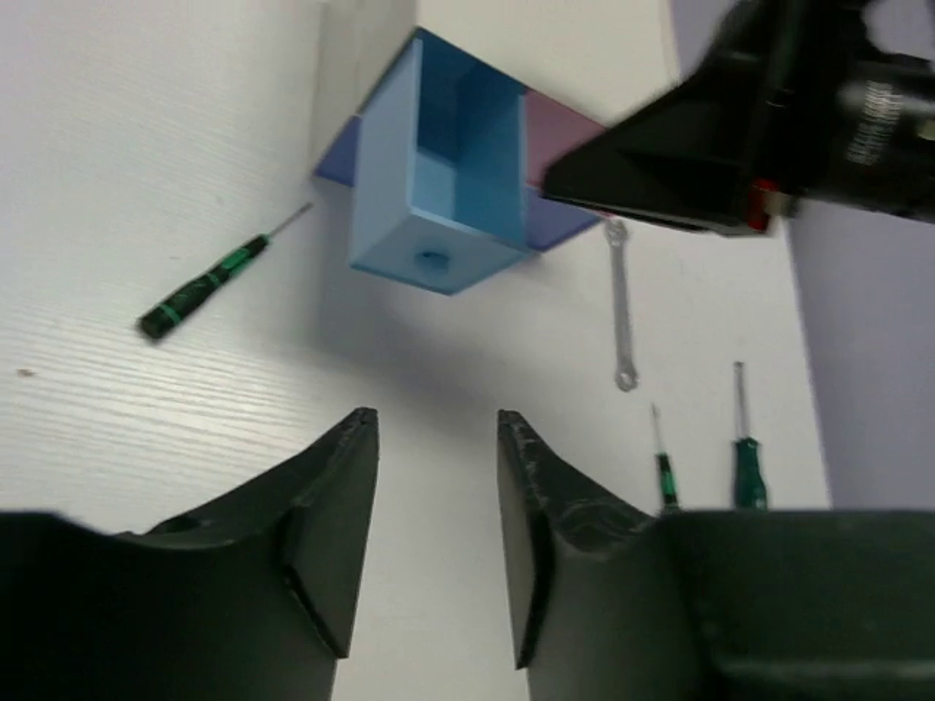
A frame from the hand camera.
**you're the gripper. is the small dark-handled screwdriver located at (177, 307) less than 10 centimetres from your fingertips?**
no

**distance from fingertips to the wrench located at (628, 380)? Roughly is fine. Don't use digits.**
forty-four centimetres

